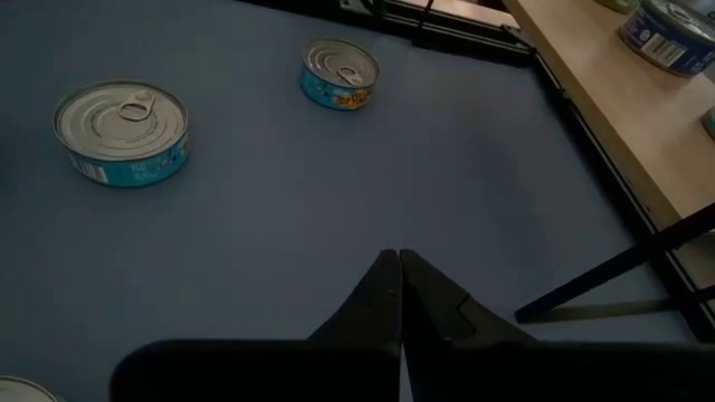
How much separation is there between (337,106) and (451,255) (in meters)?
0.19

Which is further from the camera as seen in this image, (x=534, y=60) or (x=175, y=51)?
(x=534, y=60)

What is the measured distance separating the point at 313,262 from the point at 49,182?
0.649 feet

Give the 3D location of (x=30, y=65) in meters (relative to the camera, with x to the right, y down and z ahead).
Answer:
(-0.288, -0.120, 0.314)

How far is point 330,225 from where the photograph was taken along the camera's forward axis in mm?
305

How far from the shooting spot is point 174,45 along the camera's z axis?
1.251 ft

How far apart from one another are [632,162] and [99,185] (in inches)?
14.30

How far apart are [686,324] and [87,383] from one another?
495 millimetres

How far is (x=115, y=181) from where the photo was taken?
26.2 cm

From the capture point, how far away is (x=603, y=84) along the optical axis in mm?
269

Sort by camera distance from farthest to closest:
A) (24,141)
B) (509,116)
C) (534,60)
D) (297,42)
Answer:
(534,60)
(509,116)
(297,42)
(24,141)

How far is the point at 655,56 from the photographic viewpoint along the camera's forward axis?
0.32 m

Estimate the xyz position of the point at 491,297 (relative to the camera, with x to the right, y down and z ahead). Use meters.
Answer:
(0.110, 0.080, 0.308)

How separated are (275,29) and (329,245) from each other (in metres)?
0.31

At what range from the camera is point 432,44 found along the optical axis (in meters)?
0.54

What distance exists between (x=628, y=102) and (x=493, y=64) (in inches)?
13.02

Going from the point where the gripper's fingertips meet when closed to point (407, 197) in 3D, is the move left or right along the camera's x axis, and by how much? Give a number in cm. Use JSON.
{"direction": "right", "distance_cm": 3.3}

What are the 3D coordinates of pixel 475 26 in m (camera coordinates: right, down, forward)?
(0.182, -0.282, 0.576)

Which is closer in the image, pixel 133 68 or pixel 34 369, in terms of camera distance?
pixel 34 369

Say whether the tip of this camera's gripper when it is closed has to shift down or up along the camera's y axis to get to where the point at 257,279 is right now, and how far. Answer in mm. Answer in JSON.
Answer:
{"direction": "down", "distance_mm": 36}

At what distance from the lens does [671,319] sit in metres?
0.35

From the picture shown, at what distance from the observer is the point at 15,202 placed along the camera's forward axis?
244 millimetres

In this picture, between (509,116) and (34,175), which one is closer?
(34,175)

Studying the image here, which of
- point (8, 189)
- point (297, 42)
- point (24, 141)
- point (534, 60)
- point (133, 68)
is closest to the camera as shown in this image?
point (8, 189)

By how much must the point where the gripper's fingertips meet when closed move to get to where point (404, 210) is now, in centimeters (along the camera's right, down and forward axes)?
(3.0, -1.2, 22.8)

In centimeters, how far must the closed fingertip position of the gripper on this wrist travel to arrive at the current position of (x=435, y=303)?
3.8

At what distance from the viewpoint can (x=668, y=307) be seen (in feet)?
1.18
